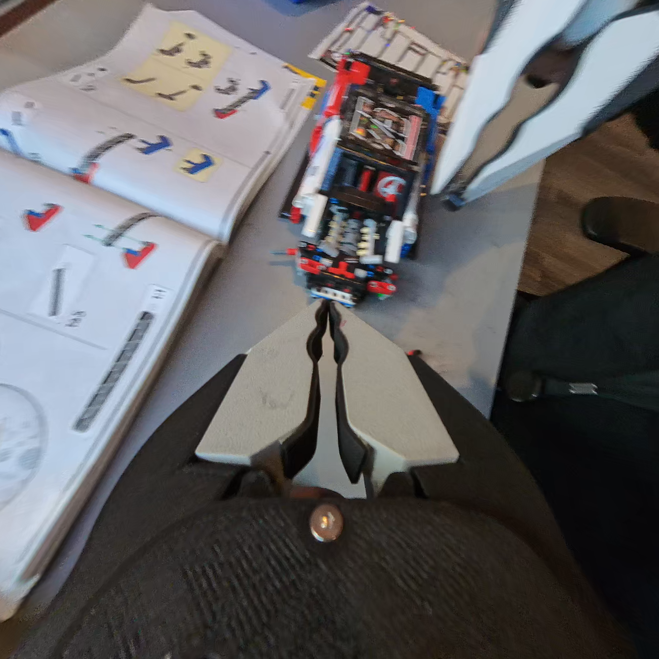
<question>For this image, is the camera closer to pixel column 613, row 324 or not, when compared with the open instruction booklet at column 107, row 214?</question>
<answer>no</answer>
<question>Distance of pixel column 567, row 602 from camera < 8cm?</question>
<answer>yes</answer>
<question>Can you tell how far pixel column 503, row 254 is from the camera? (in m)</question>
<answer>0.317m</answer>
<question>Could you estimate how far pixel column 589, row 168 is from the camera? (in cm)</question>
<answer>147.8cm</answer>
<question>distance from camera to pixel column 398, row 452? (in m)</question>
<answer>0.065m</answer>
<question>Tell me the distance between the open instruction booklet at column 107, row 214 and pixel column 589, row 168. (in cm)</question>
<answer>215.4cm</answer>
